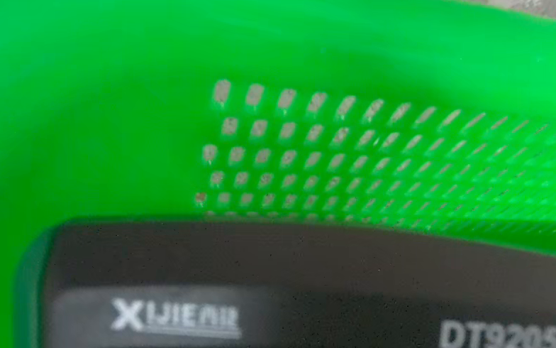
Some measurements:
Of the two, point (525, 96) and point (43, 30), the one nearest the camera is point (43, 30).
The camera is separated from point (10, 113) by 8.6 cm.
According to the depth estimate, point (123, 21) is 9.1 cm from the camera.
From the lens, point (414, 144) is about 13.2 cm away.
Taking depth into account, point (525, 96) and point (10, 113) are 11.0 cm apart.
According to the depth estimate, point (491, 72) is 11.2 cm from the camera.
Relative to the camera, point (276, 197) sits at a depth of 14.7 cm.
